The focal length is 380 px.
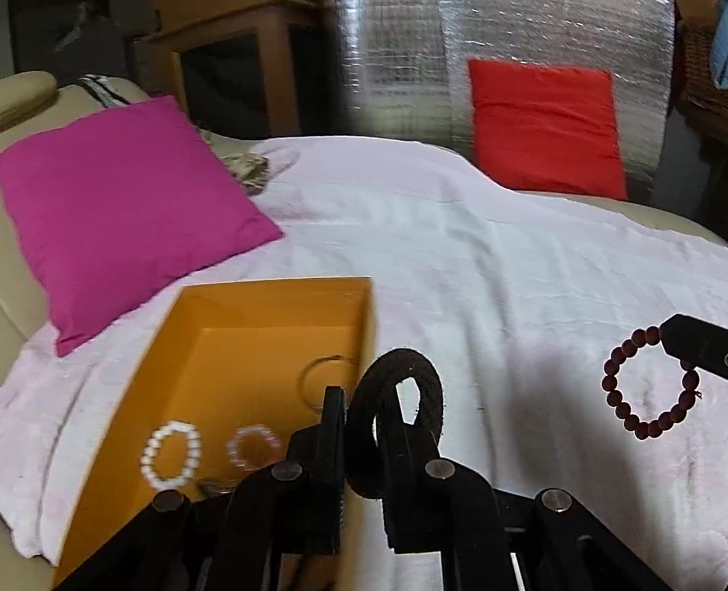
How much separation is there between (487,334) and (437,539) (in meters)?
0.330

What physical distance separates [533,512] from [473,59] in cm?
111.4

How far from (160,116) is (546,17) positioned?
3.219 feet

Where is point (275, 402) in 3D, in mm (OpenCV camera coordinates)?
(-77, 94, 318)

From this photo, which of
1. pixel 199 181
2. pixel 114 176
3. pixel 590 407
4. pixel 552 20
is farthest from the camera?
pixel 552 20

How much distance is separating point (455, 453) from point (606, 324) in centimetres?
23.6

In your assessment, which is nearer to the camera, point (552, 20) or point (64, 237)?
point (64, 237)

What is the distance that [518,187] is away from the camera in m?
0.797

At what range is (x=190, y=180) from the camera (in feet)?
1.731

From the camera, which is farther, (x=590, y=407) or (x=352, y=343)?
(x=352, y=343)

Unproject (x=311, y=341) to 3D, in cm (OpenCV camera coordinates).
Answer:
(-5.2, 4.5, 37.3)

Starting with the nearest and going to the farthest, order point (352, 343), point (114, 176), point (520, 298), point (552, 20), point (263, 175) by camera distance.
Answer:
point (352, 343)
point (520, 298)
point (114, 176)
point (263, 175)
point (552, 20)

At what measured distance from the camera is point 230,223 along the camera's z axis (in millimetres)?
550

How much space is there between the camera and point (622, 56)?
717mm

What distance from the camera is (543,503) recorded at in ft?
0.206

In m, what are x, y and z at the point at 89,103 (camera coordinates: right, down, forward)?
(-0.663, -0.471, 0.656)

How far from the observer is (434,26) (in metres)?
0.850

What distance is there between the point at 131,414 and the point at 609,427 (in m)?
0.412

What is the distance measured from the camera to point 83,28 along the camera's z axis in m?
2.491

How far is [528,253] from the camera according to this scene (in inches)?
19.62

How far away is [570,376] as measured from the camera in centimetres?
31.5

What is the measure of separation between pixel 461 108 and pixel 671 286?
795mm

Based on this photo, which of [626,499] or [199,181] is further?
[199,181]
